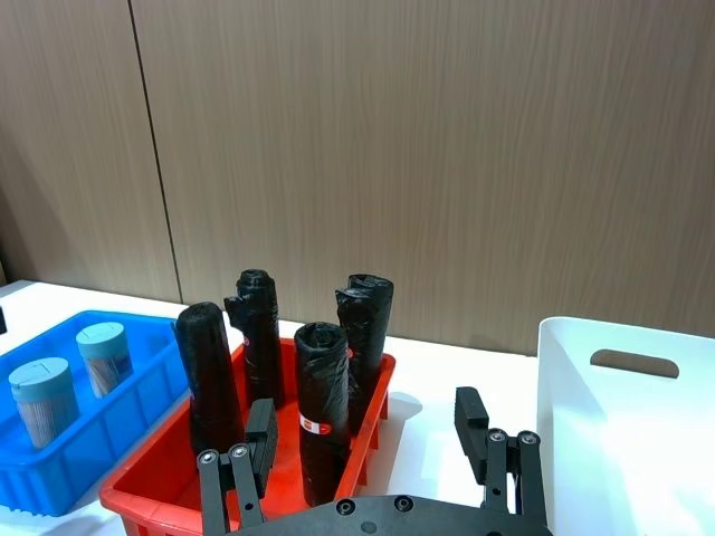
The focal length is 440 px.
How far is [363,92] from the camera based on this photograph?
21.62 inches

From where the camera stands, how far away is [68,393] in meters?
0.43

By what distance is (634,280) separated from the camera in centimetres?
52.9

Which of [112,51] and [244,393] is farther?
[112,51]

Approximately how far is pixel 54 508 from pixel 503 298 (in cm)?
52.9

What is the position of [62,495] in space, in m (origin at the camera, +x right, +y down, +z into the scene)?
(-0.250, 0.193, 0.371)

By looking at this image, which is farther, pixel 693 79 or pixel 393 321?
pixel 393 321

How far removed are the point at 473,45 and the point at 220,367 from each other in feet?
1.43

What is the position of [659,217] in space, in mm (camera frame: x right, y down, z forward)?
(346, -59, 496)

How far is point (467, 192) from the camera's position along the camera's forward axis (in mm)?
554

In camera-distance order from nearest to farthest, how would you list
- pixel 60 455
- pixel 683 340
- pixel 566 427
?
pixel 60 455
pixel 683 340
pixel 566 427

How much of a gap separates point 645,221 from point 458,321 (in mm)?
257

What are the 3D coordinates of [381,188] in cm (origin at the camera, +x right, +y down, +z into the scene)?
(3.4, -10.7, 58.6)

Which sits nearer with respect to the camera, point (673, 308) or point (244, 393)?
point (244, 393)

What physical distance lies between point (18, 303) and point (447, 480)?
0.79m

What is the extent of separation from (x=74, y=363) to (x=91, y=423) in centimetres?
21.4

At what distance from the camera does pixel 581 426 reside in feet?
1.54

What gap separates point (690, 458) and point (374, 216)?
433 mm

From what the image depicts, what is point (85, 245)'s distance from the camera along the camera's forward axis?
30.95 inches

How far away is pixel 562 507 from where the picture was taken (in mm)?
385

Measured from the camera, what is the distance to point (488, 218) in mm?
557

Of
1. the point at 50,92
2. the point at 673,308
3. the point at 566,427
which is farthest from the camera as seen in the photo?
the point at 50,92

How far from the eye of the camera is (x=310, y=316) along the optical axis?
696 millimetres
